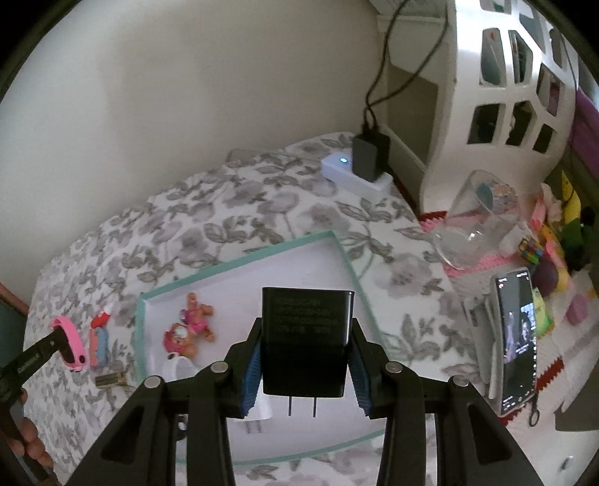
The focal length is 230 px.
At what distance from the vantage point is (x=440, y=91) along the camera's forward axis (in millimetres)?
172

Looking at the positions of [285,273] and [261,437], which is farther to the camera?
[285,273]

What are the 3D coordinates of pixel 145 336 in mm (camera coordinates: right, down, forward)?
(-224, 104, 259)

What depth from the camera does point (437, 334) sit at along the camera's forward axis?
8.70 inches

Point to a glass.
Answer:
(474,221)

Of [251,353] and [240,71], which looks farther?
[240,71]

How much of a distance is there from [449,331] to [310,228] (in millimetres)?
229

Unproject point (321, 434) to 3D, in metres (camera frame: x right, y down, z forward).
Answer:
(0.018, 0.175, 0.187)

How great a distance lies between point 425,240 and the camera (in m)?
0.287

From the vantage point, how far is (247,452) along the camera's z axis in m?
0.183

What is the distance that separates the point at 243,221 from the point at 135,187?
38.2 centimetres

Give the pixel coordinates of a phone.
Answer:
(517, 340)

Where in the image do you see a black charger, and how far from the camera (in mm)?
(306,342), 94 mm

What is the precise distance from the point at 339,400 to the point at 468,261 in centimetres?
24.0

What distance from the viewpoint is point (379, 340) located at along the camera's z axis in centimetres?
21.3

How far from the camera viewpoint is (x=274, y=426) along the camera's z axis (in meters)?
0.197

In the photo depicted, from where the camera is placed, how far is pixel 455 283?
0.838 ft

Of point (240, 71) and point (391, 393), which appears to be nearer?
point (391, 393)

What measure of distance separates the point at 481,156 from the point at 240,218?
0.389 m

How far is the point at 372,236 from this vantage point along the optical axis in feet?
0.994

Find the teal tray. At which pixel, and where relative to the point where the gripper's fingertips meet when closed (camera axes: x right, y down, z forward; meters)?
[346,262], offset (0.049, -0.038, 0.136)
